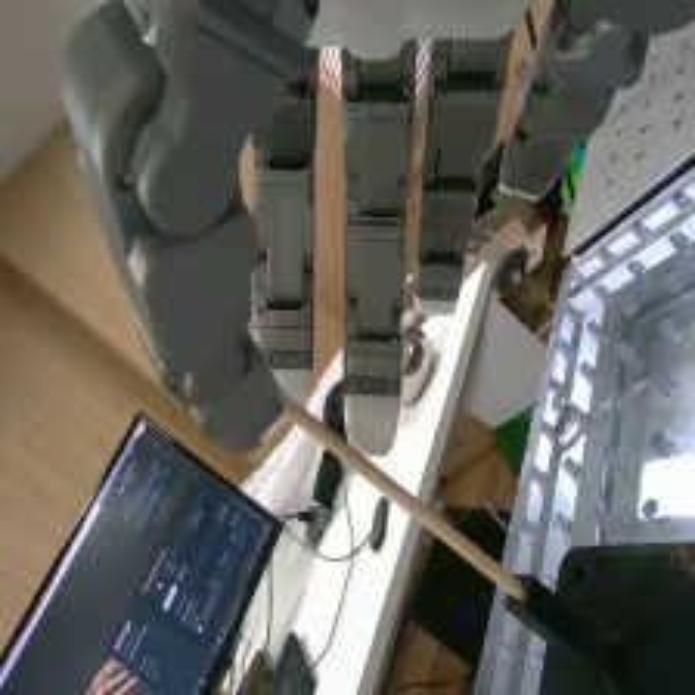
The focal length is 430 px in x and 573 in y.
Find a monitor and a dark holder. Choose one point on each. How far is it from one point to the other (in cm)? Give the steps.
Monitor: pixel (153, 591), depth ≈ 75.5 cm
Dark holder: pixel (618, 622), depth ≈ 16.3 cm
Offset across the image ≈ 52.2 cm
Depth offset = 75.5 − 16.3 = 59.2 cm
Total distance = √(offset across the image² + depth offset²) = √(52.2² + 59.2²) = 78.9 cm
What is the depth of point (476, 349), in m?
0.670
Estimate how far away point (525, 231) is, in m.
2.097
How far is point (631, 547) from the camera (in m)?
0.170
